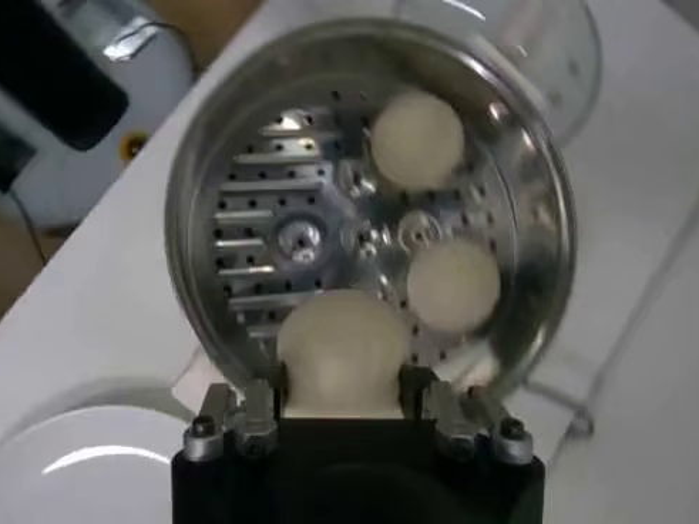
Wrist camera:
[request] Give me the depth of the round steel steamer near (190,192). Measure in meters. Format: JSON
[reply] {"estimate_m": 0.323}
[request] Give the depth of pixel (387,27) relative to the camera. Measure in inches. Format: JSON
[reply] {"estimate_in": 13.8}
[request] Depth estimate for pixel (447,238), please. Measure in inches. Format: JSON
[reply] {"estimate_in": 15.6}
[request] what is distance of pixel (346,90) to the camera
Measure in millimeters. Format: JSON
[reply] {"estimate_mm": 405}
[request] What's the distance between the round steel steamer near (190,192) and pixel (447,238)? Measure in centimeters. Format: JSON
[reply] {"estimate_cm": 20.7}
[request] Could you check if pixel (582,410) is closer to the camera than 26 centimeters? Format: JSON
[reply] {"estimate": false}
